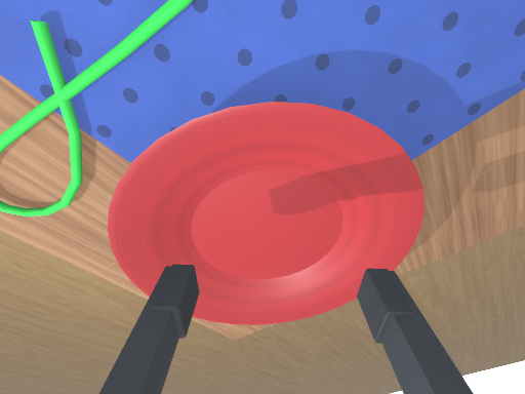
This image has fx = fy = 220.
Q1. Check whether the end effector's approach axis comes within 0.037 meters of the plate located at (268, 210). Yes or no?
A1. yes

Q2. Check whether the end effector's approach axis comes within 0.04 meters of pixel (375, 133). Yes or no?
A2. no

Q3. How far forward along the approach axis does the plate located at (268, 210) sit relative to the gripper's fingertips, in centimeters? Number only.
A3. 3.4

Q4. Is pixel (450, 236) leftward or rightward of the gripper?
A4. right

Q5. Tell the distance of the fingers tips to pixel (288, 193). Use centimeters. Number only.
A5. 4.4

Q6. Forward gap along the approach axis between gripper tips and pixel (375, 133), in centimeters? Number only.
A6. 1.6

